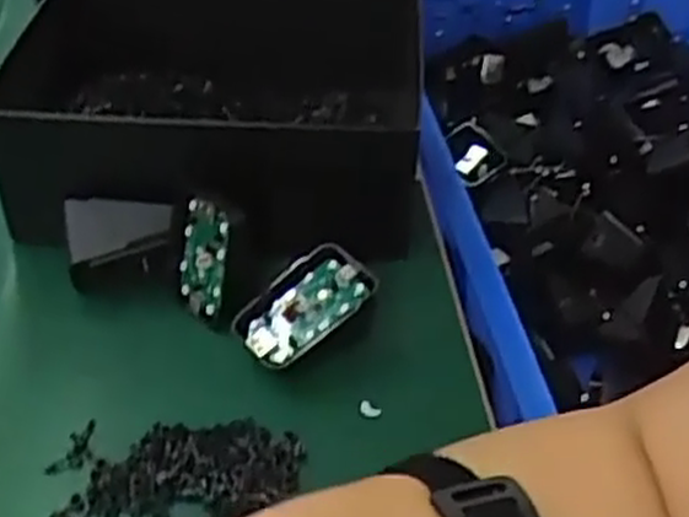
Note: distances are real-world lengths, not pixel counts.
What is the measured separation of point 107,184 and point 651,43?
0.614 meters

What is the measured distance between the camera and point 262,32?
2.097ft

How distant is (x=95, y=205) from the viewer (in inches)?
19.13

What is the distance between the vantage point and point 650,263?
2.282 ft

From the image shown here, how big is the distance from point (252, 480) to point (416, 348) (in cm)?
13.2

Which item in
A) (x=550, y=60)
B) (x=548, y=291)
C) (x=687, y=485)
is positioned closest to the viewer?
(x=687, y=485)

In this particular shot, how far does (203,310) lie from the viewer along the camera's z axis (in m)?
0.495

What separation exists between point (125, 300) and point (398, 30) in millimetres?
269

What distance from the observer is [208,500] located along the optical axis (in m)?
0.406

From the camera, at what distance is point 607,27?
2.977ft

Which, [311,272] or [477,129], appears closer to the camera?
[311,272]

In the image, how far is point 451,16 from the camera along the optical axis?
795 mm

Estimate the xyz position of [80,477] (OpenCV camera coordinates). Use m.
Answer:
(-0.119, 0.099, 0.414)

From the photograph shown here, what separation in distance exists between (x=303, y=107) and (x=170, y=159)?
15.2cm

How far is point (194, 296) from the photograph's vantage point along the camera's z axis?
0.496 meters

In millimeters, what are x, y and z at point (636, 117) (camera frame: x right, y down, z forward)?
(249, -120, 821)

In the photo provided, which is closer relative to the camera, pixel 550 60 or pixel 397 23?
pixel 397 23

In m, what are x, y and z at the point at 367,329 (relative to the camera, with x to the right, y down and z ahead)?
(0.012, 0.038, 0.499)

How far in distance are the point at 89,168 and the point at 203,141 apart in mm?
67

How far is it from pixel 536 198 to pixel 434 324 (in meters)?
0.292

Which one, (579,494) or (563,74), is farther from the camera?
(563,74)

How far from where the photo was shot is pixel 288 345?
45.3 centimetres

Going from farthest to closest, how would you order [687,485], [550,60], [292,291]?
[550,60]
[292,291]
[687,485]
